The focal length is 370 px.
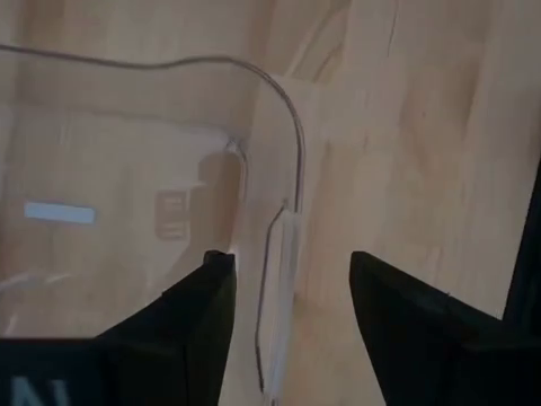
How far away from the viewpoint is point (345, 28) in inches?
8.89

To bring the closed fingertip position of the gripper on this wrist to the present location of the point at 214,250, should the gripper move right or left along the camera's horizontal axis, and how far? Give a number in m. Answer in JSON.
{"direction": "left", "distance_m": 0.044}

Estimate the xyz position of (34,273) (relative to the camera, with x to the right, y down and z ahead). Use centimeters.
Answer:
(-14.3, 4.3, 21.6)

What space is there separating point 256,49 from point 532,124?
0.191 metres

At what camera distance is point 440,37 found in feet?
0.766

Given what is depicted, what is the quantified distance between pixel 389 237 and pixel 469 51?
13.1cm

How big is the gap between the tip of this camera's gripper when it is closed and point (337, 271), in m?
0.136

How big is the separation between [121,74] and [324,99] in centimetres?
12.2

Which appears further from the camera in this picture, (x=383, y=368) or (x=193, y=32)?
(x=193, y=32)

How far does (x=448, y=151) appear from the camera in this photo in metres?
0.241

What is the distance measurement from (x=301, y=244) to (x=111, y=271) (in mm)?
119

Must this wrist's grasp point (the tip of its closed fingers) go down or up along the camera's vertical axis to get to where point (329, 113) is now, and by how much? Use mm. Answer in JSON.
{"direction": "up", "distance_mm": 76}

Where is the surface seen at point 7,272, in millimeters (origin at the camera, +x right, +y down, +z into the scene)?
(-158, 42, 214)

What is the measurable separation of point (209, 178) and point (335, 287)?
10.8cm

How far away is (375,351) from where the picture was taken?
8.7 cm

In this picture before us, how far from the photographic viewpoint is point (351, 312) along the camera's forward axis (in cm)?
24.2

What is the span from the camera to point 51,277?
0.218m

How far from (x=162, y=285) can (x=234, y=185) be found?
0.077 metres

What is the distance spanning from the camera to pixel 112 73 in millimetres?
212

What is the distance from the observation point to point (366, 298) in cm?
9.2

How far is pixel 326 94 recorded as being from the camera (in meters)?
0.228

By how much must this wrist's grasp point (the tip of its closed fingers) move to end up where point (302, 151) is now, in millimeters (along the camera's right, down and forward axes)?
(11, -52, 119)

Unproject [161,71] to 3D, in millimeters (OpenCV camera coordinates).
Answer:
(-64, -78, 215)

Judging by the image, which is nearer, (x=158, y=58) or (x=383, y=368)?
(x=383, y=368)

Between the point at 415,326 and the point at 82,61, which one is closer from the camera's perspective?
the point at 415,326
